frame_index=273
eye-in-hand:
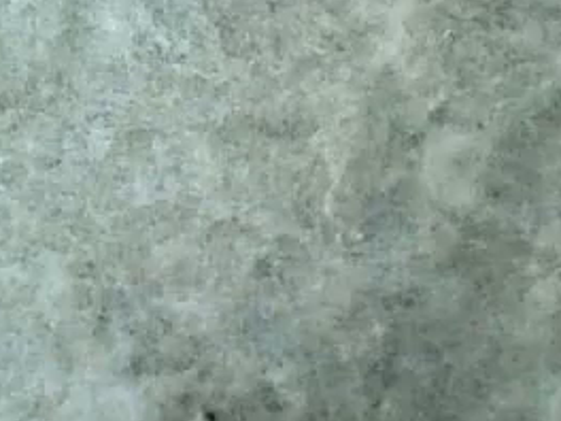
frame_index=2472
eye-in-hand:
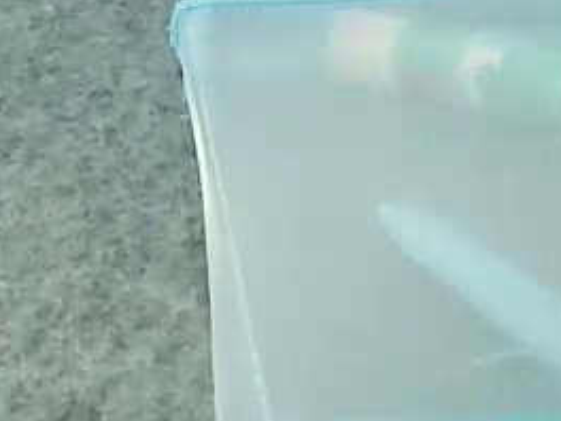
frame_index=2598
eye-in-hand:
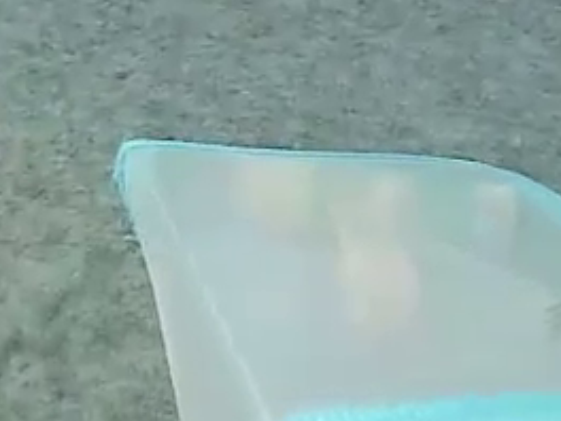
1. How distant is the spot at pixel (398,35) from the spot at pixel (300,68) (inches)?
1.5 inches.
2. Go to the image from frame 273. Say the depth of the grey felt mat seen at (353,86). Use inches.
6.0 inches.
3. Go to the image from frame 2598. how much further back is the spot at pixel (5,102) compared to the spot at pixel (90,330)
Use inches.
2.1 inches.
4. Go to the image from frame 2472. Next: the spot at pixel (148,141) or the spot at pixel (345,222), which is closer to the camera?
The spot at pixel (345,222).
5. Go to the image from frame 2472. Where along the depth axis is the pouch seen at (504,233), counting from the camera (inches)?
7.7 inches.
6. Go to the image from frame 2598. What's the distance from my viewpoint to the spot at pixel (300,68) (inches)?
12.2 inches.
